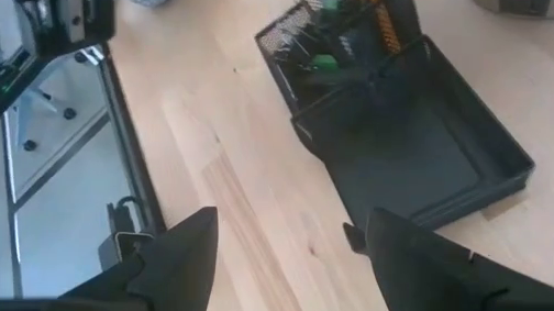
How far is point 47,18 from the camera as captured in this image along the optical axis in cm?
22.7

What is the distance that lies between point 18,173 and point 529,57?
2559 mm

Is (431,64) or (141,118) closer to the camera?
(431,64)

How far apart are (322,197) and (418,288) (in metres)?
0.20

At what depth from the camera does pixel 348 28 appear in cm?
24.2

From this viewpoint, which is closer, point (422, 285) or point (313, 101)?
point (422, 285)

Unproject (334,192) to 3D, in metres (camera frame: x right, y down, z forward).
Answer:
(0.045, 0.029, 0.278)

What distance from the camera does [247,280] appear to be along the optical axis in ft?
0.96

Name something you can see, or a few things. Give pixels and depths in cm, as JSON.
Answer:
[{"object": "organizer", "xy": [412, 131], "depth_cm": 26.3}]

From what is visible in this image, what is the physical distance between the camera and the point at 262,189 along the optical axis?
31.2 centimetres

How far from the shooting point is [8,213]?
6.651ft

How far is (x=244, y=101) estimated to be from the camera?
1.154 ft

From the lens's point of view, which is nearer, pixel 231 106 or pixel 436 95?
pixel 436 95

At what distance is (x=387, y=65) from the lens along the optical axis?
24.3 cm

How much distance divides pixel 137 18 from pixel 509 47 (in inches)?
17.49

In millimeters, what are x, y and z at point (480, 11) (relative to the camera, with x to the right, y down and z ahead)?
(150, -106, 266)

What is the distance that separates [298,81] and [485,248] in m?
0.18

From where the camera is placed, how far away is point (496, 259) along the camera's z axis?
8.49 inches
